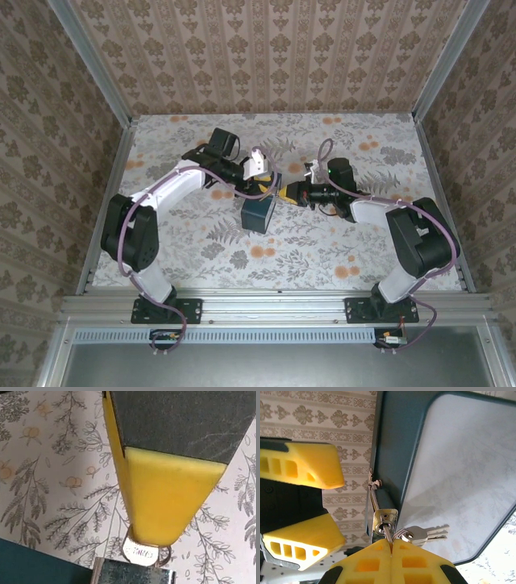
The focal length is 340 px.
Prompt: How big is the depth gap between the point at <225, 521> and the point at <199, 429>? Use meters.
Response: 0.161 meters.

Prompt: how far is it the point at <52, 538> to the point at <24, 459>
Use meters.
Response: 0.081 meters.

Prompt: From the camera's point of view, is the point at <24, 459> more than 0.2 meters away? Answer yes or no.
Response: Yes.

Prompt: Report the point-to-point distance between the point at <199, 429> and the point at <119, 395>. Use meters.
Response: 0.030 meters.

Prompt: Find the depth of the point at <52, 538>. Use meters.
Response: 0.271 meters.

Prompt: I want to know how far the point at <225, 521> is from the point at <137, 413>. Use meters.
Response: 0.186 meters.

